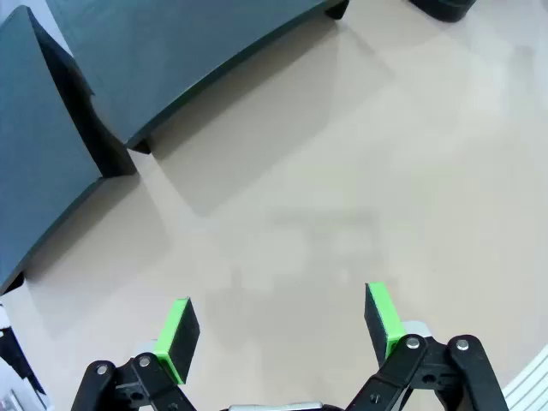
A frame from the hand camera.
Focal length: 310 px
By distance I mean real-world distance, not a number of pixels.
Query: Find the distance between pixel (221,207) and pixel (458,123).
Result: about 22.1 centimetres
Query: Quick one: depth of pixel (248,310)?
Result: about 24.8 centimetres
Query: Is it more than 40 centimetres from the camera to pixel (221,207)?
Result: nope
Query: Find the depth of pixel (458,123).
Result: about 23.4 centimetres
